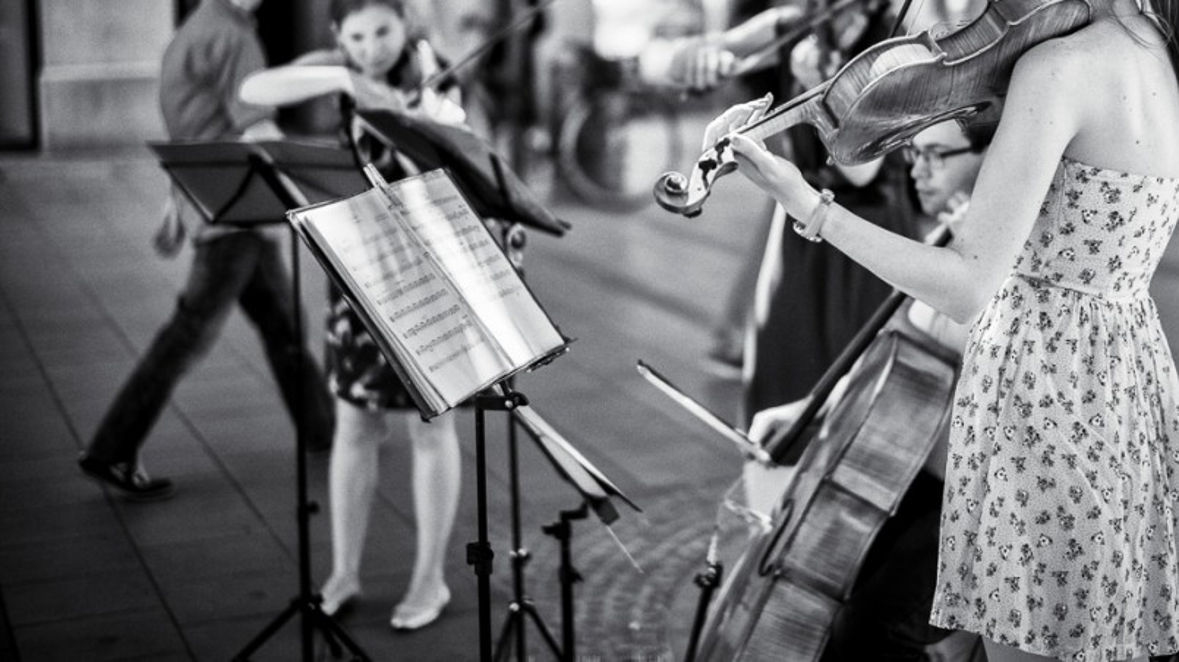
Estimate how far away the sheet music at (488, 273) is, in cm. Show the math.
Edges: (413, 177), (542, 366)
Actual size ≈ 38.8 cm
Apparent size = √((542 - 413)² + (366 - 177)²) = 229 px
Focal length ≈ 1760 px
Distance = focal length × actual size / apparent size = 1760 × 38.8 / 229 = 298.2 cm
